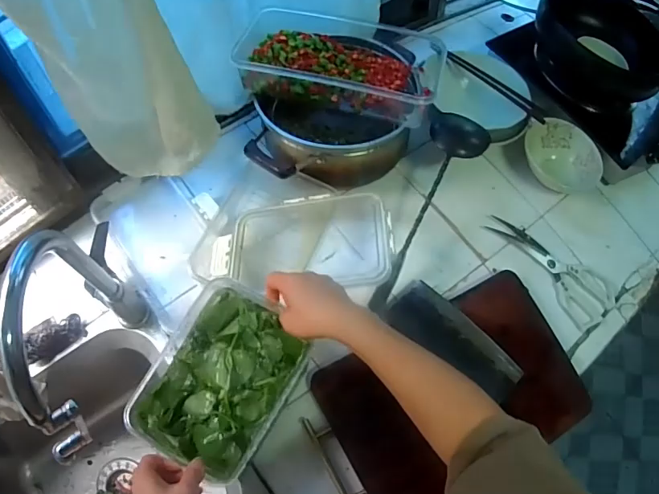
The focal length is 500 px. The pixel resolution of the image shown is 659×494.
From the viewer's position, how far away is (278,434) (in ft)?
2.04

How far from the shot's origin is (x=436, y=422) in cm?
41.8

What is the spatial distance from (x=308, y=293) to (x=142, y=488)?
26.7cm

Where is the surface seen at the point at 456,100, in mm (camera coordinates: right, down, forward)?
(210, -242, 775)

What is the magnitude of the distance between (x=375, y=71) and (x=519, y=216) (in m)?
0.32

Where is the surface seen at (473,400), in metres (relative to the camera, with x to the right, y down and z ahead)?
(0.131, 0.134, 0.413)

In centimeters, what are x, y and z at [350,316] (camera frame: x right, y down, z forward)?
(2.1, 7.0, 49.7)

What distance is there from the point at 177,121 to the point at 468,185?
1.528 ft

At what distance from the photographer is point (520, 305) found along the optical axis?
0.69 metres

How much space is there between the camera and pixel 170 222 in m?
0.77

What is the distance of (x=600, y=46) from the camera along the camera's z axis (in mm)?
730

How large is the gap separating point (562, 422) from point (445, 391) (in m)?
0.27

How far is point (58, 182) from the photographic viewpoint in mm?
674

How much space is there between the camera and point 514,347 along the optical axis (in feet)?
2.13

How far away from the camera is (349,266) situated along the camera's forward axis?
0.72 metres

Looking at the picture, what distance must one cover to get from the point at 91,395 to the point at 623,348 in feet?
5.00

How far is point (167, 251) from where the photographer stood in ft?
2.45
